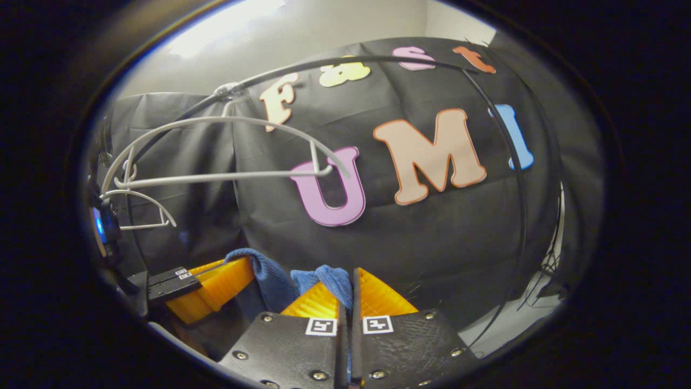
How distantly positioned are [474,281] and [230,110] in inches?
63.44

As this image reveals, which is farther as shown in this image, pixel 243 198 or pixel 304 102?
pixel 243 198

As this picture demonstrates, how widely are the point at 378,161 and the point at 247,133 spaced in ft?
2.25

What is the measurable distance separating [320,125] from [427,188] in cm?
47.0

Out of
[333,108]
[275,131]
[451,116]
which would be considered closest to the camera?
[451,116]

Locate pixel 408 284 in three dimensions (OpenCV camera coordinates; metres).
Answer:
(0.226, 0.362, 0.539)

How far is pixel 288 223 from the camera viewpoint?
678mm

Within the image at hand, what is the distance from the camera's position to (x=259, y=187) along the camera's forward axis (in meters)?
0.70

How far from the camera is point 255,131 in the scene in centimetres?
71.3

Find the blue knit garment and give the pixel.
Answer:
(329,278)

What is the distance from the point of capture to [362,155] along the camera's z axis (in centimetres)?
56.7

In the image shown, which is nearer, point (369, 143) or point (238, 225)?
point (369, 143)

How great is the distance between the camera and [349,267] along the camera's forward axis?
1.992 ft

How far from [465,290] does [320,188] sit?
75.3 centimetres

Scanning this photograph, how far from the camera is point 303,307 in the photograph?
0.08 m

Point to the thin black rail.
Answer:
[371,58]

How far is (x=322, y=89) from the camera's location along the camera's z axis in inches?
23.70

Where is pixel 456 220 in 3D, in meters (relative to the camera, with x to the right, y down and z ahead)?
(0.364, 0.083, 0.489)

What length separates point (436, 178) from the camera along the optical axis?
500mm
